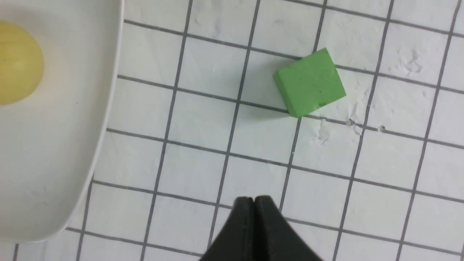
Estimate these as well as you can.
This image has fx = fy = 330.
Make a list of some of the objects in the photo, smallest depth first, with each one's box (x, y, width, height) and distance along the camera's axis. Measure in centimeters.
yellow round object: [0, 20, 44, 85], 21.0 cm
green cube: [273, 49, 73, 68], 21.1 cm
white plate: [0, 0, 123, 243], 24.3 cm

